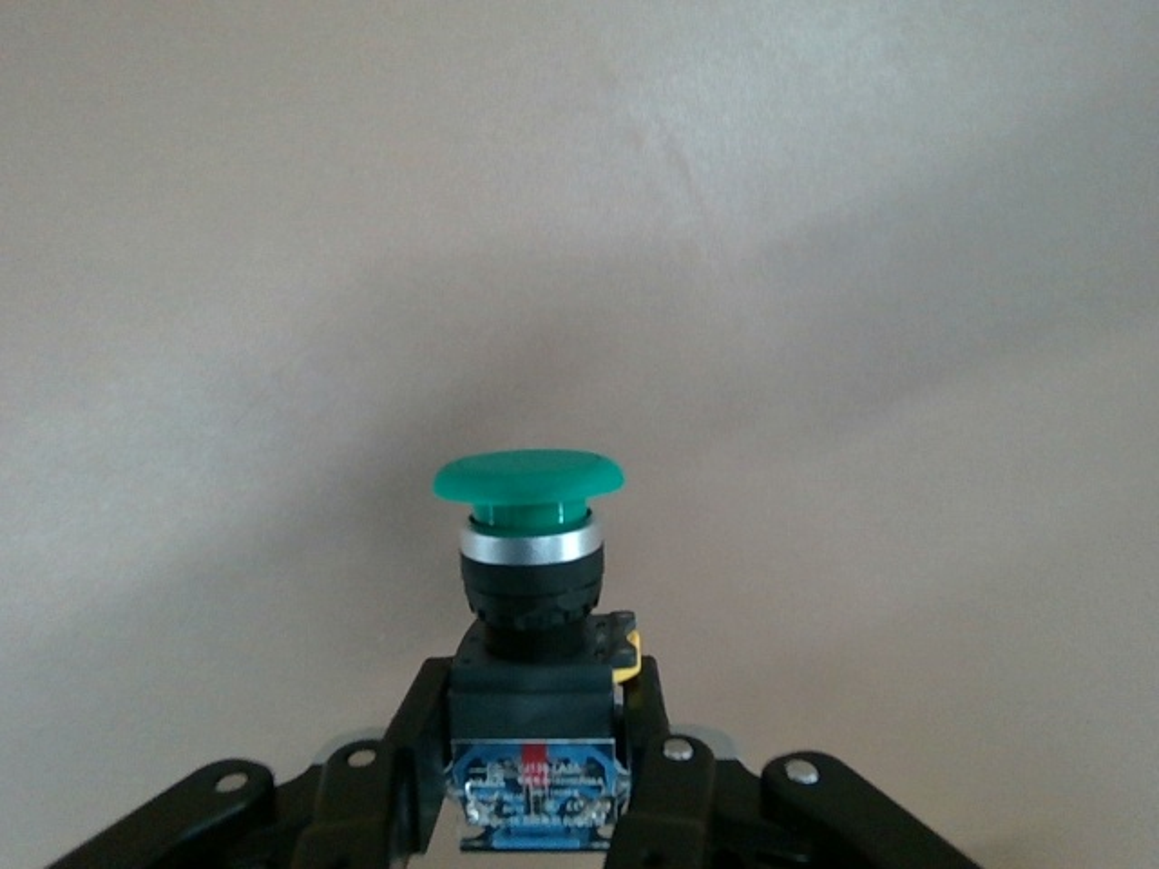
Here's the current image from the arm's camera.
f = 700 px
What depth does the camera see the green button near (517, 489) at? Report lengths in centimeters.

Roughly 13.7 cm from the viewpoint.

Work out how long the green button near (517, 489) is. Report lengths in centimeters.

I make the green button near (517, 489) about 3.6 cm.

